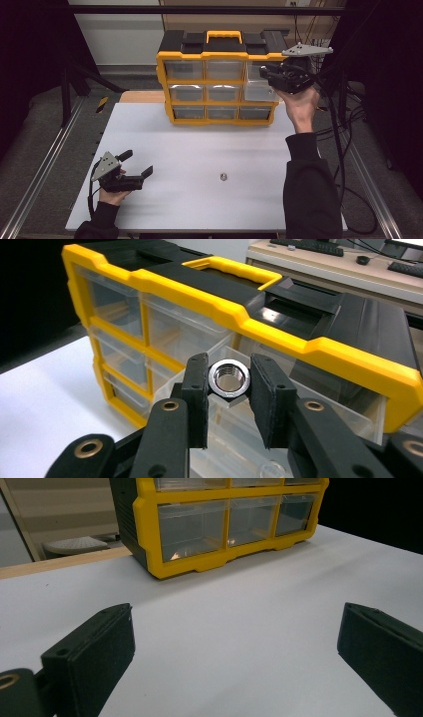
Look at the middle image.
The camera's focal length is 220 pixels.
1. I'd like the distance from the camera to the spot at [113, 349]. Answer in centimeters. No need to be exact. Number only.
32
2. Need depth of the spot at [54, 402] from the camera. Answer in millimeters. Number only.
457
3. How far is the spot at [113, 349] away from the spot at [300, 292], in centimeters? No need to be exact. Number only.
26
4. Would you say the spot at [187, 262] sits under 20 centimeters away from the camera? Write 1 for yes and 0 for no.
0
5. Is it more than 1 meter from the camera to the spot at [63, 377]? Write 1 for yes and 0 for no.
0
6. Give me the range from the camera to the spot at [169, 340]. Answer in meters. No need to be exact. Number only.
0.26
